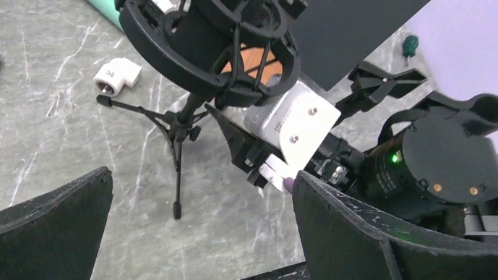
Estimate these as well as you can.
Question: Along the camera's axes, how far is it from the stand seen at (179, 132) to the white pipe elbow seen at (116, 74) in each of left/right, up/down and forward/back? (Unit: meters) Round it.
Answer: Left: 0.09 m, then up: 0.08 m, then forward: 0.02 m.

Question: Is the white pipe elbow seen at (116, 74) narrow enough for the fingers, given they open to 0.028 m? Reply YES or NO.
Answer: NO.

